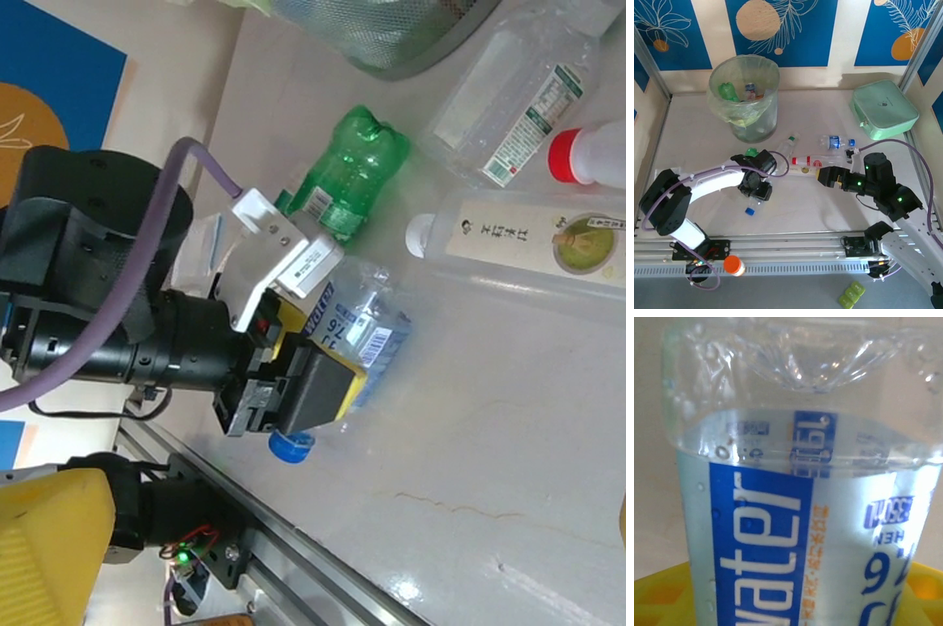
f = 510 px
Depth aside, aligning with the white-label bottle at (519,97) needs a move of 9 cm right and 5 cm up.
The forward offset of the white-label bottle at (519,97) from the gripper's fingertips along the tool axis is 25 cm.
